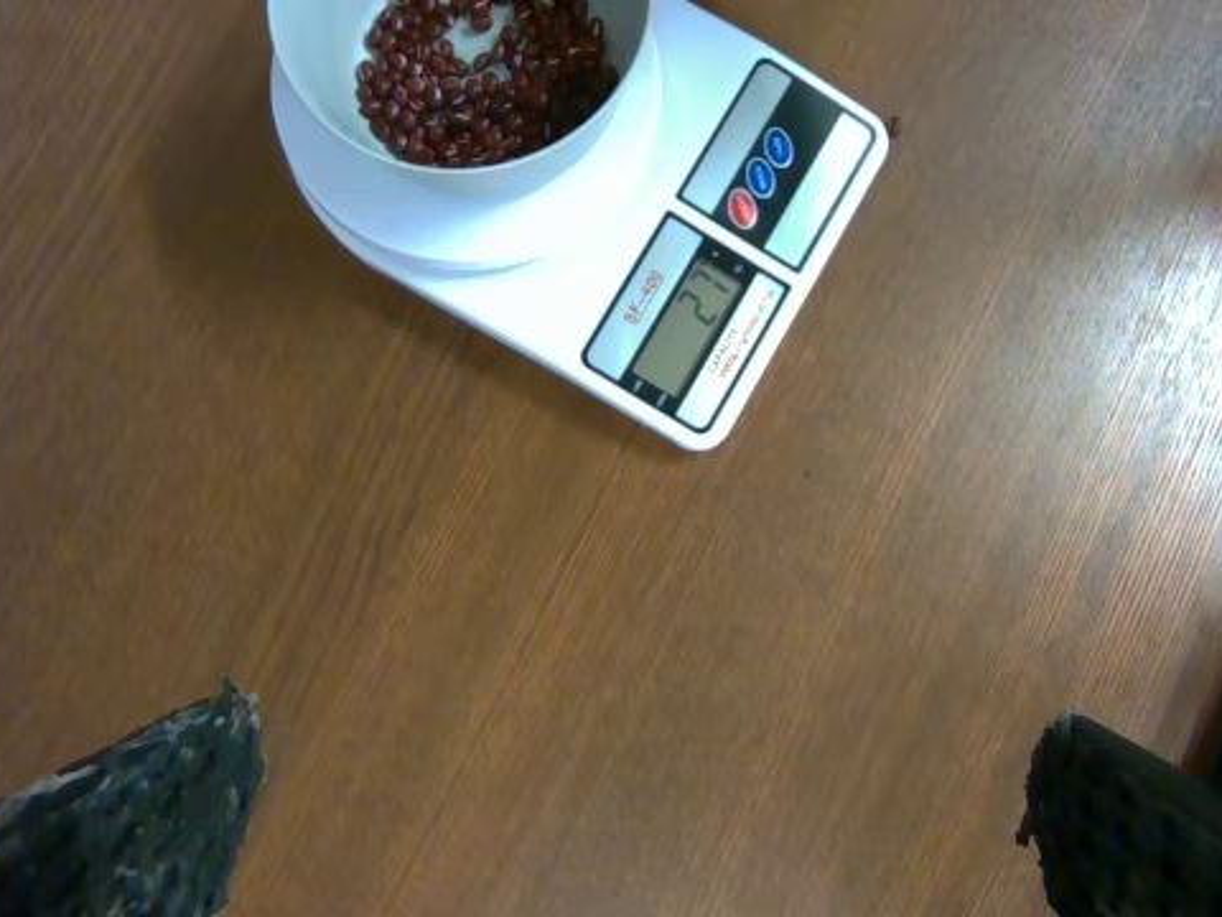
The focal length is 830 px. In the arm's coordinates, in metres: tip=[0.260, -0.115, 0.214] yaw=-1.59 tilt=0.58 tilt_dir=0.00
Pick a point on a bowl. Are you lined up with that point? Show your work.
Bowl: at (327, 36)
Spot straight below the gripper: (663, 622)
Error right in the picture ≈ -0.115 m
Error up in the picture ≈ 0.199 m
Picture right, in the arm's axes = (cos(yaw), sin(yaw)) = (cos(-1.59), sin(-1.59)) = (-0.019, -1.000)
Picture up, in the arm's axes = (-sin(yaw), cos(yaw)) = (1.000, -0.019)
Move = error right × picture right + error up × picture up = -0.115 × (-0.019, -1.000) + 0.199 × (1.000, -0.019) = (0.201, 0.111) m
Goal = tip + move = (0.260, -0.115) + (0.201, 0.111) = (0.461, -0.004) m
Distance to move = √(0.201² + 0.111²) = 0.230 m
Lined up (within 0.02 m)? 0.230 ≥ 0.02, so no
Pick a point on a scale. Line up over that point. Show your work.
Scale: at (637, 271)
Spot straight below the gripper: (663, 622)
Error right in the picture ≈ -0.011 m
Error up in the picture ≈ 0.132 m
Picture right, in the arm's axes = (cos(yaw), sin(yaw)) = (cos(-1.59), sin(-1.59)) = (-0.019, -1.000)
Picture up, in the arm's axes = (-sin(yaw), cos(yaw)) = (1.000, -0.019)
Move = error right × picture right + error up × picture up = -0.011 × (-0.019, -1.000) + 0.132 × (1.000, -0.019) = (0.132, 0.008) m
Goal = tip + move = (0.260, -0.115) + (0.132, 0.008) = (0.392, -0.107) m
Distance to move = √(0.132² + 0.008²) = 0.132 m
Lined up to begin with (within 0.02 m)? 0.132 ≥ 0.02, so no
